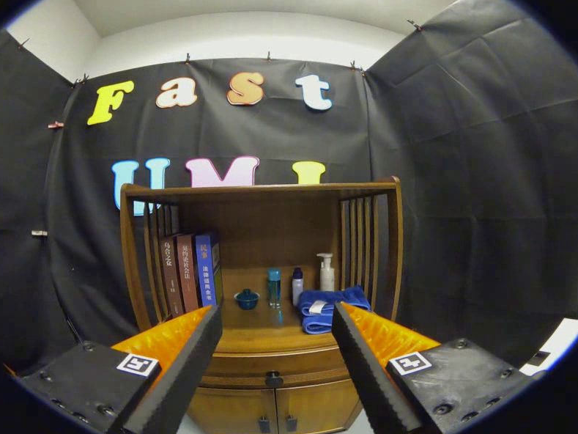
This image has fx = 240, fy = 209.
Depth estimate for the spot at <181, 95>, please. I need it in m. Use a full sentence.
In camera coordinates, the spot at <181, 95> has a depth of 1.002 metres.
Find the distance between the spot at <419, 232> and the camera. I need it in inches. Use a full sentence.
Along the camera's viewing axis, the spot at <419, 232> is 39.7 inches out.
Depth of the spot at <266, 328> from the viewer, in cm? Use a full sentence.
From where the picture was taken, the spot at <266, 328> is about 54.9 centimetres away.
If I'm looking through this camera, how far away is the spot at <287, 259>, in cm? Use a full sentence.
From where the picture was taken, the spot at <287, 259> is about 77.3 centimetres away.
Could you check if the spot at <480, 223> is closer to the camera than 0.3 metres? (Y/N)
N
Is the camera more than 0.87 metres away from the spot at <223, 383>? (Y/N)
N
